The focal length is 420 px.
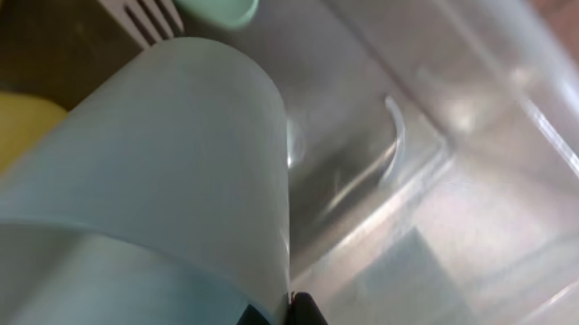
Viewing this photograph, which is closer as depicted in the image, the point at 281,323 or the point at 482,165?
the point at 281,323

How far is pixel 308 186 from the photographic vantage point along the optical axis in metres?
0.18

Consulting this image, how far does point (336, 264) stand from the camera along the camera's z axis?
19.2 cm

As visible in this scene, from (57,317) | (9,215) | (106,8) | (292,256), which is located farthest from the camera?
(292,256)

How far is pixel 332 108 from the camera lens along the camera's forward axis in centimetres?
17.2

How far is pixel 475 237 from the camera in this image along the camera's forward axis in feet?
0.62

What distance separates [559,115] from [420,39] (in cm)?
6.6

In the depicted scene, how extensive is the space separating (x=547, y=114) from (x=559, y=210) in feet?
0.14

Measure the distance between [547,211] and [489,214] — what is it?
25mm

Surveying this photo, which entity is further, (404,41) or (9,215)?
(404,41)

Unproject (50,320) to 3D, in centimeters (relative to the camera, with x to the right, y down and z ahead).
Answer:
(-7.0, 4.6, 11.8)

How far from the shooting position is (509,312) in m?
0.20

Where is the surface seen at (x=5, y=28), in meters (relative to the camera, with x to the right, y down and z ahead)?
(-0.116, -0.054, 0.164)

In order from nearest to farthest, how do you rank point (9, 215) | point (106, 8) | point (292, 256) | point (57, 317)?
1. point (9, 215)
2. point (57, 317)
3. point (106, 8)
4. point (292, 256)

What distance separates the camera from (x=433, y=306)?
197 mm

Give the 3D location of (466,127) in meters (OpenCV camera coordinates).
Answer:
(0.073, -0.015, 0.174)

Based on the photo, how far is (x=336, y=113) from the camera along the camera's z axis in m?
0.17

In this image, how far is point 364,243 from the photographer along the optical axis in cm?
18.9

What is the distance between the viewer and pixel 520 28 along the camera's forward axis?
0.16 metres

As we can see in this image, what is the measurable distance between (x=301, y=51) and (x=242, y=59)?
2.4 cm

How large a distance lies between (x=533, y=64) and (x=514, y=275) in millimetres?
95

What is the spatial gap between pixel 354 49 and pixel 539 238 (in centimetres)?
11.9
